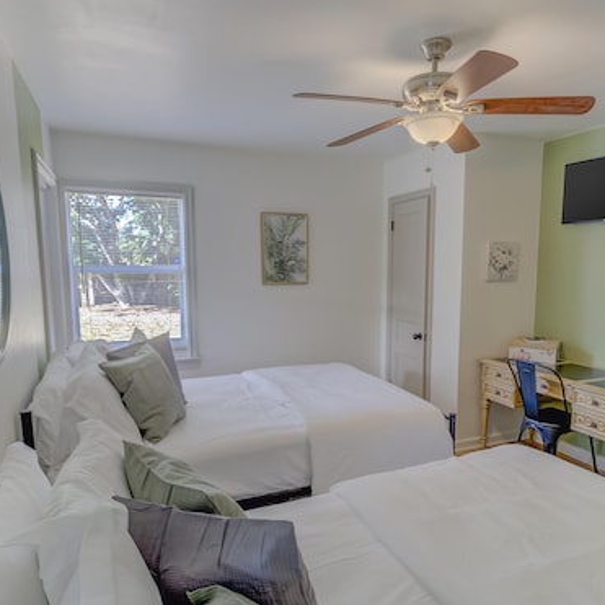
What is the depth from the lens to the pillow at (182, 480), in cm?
127.3
